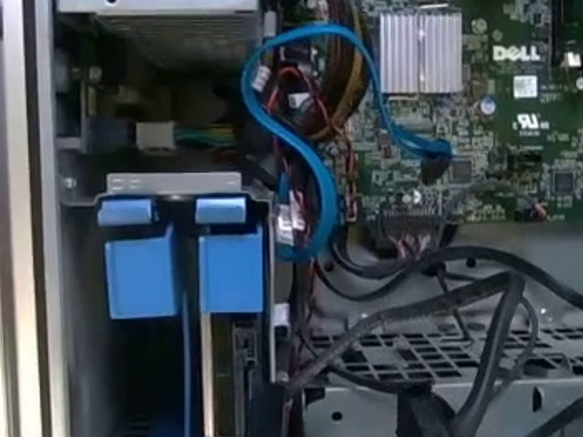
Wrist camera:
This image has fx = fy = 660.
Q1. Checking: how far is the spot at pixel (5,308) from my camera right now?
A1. 37cm

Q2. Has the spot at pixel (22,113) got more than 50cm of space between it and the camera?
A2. Nope

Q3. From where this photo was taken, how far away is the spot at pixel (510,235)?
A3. 38cm

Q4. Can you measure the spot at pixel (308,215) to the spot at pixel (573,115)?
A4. 17cm

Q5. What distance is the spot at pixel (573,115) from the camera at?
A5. 36cm

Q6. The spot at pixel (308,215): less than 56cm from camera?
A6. Yep

